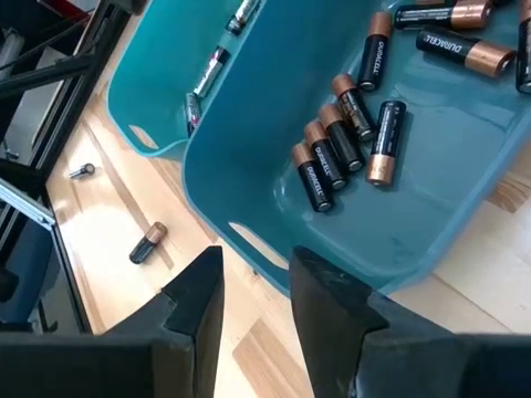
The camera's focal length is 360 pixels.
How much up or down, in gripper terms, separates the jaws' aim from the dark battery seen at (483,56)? 6.2 centimetres up.
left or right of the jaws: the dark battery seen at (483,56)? Right.
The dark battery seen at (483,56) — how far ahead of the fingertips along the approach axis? About 9.8 centimetres.
